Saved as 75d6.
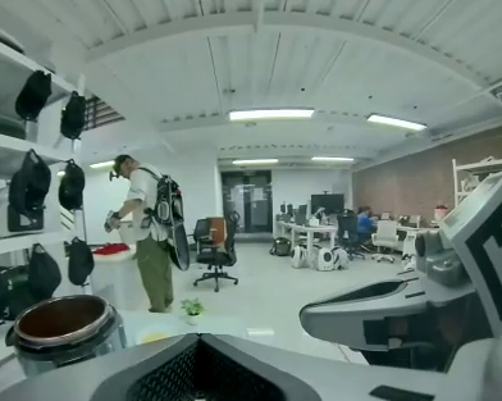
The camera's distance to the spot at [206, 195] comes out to 4.56 meters.
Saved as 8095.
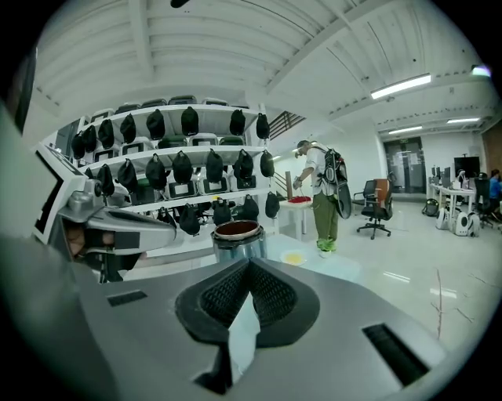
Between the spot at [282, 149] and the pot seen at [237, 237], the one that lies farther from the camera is the spot at [282, 149].
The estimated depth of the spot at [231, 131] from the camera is 1.04 meters.
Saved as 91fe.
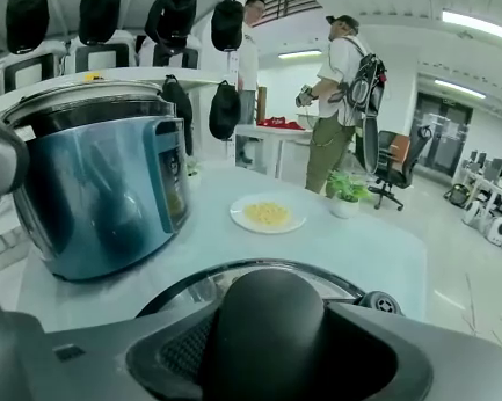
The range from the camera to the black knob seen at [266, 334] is 0.08 meters.
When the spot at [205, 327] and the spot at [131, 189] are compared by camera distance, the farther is the spot at [131, 189].
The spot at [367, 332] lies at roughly 0.05 meters from the camera.
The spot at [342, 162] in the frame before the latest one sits 1.17 meters from the camera.
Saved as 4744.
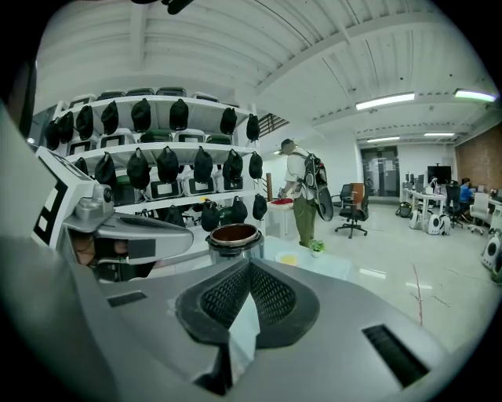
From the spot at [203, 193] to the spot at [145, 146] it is 0.62 meters.
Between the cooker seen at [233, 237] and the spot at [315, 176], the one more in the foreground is the cooker seen at [233, 237].
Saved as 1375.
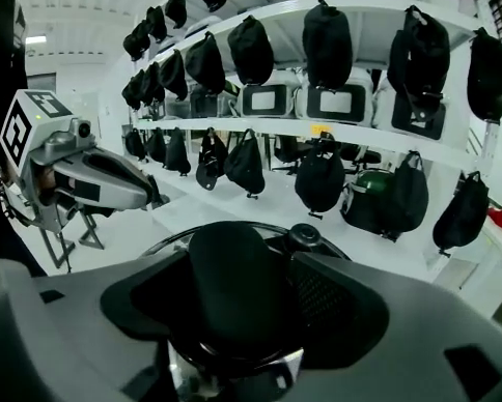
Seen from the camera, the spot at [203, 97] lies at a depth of 0.74 meters.
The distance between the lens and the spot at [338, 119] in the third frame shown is 1.03 meters.
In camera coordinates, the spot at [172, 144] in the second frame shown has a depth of 0.99 meters.
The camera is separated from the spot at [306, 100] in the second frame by 2.03 meters.
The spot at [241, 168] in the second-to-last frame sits 1.00 meters from the camera.
